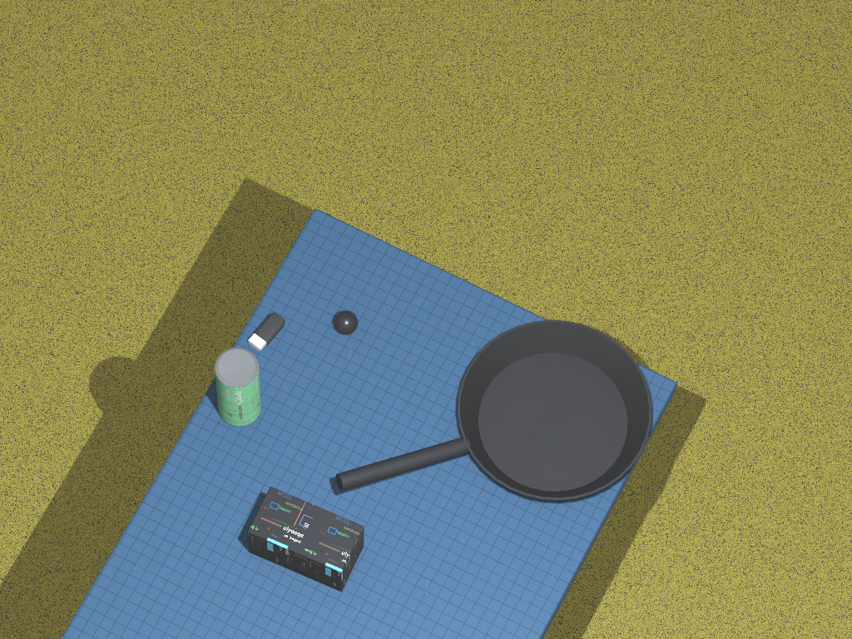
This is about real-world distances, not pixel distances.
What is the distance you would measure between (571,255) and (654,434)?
1.025 feet

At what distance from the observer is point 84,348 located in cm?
554.3

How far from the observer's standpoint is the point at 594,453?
4638mm

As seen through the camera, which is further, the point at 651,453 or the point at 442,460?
the point at 651,453

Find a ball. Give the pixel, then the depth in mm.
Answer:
(345, 322), 4674 mm

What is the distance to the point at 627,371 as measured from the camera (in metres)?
4.654

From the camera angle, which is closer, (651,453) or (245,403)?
(245,403)

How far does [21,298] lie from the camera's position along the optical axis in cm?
557.4

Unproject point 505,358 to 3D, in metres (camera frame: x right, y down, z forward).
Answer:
(0.099, 0.048, 4.674)

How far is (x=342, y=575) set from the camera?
451.3 cm

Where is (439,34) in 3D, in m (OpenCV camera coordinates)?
(0.021, -0.439, 5.763)

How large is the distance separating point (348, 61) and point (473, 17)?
20.7 cm

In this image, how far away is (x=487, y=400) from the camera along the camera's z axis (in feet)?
15.301

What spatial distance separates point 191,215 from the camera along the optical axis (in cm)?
563.3

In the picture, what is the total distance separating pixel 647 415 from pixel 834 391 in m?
0.978

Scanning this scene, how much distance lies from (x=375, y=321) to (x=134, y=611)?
0.484 metres

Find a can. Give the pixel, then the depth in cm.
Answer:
[238, 386], 452.8 cm

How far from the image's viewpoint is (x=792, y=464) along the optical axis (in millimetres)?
5490
